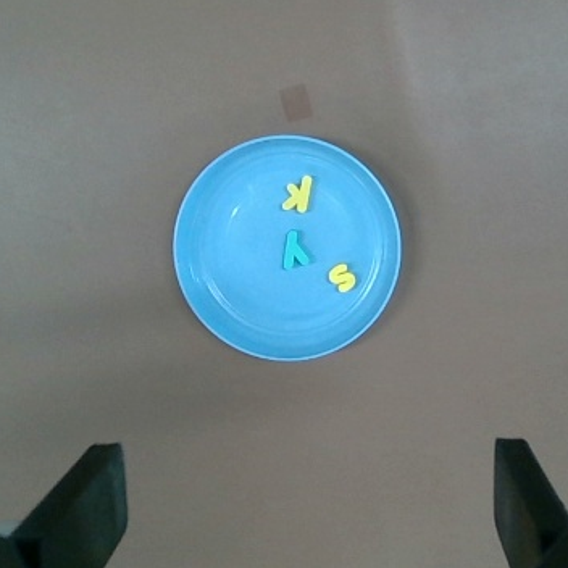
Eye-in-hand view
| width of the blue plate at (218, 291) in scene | 20 centimeters |
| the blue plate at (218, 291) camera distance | 56 centimeters |
